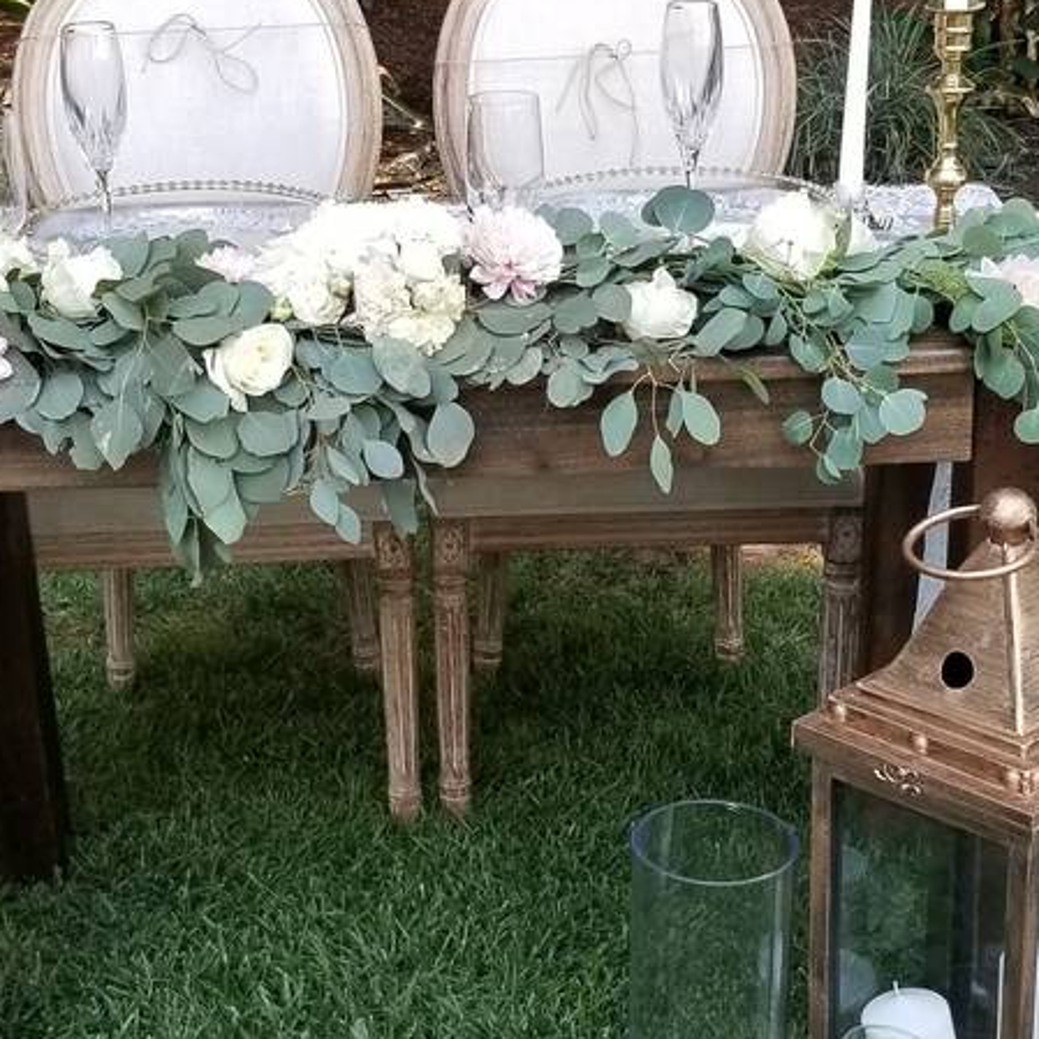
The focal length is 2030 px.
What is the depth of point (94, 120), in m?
1.912
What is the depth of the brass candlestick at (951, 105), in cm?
176.0
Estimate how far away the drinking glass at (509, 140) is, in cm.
196.0
